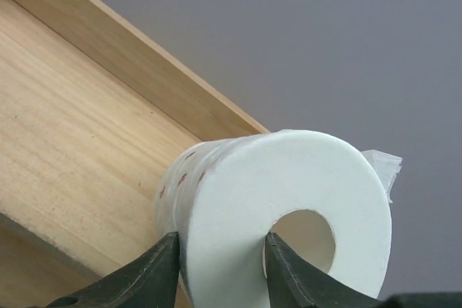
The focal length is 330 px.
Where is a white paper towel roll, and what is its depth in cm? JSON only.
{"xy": [224, 193], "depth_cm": 13.5}
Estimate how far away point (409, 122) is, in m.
0.419
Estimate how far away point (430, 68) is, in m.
0.378
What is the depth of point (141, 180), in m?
0.272
